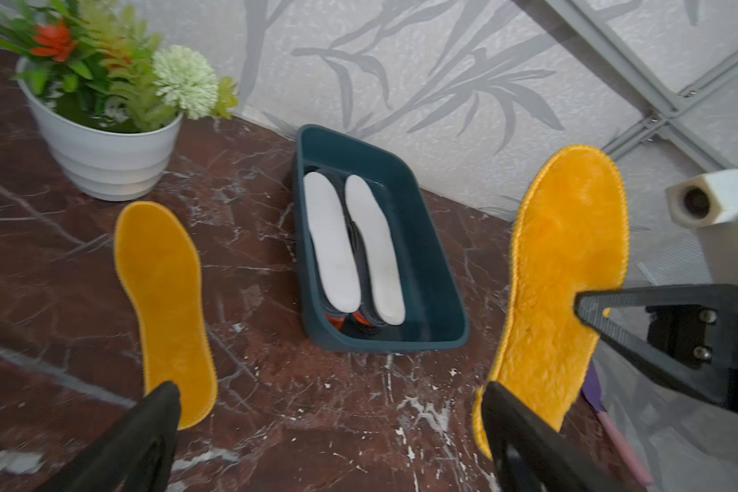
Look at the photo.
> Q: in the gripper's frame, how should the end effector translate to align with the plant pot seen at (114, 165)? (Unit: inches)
left 8.5 inches, up 0.3 inches
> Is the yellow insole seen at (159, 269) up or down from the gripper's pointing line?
down
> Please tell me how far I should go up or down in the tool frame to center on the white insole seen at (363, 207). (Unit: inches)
down 3.9 inches
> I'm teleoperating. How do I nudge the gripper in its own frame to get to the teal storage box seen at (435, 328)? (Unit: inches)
right 6.1 inches, down 9.6 inches, forward 11.1 inches
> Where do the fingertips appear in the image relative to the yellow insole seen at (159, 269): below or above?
below
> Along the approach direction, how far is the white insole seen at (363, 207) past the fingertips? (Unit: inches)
around 14.9 inches
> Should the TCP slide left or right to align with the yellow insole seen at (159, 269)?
left
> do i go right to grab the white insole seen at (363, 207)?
yes
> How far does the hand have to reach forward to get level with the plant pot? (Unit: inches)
around 8.9 inches
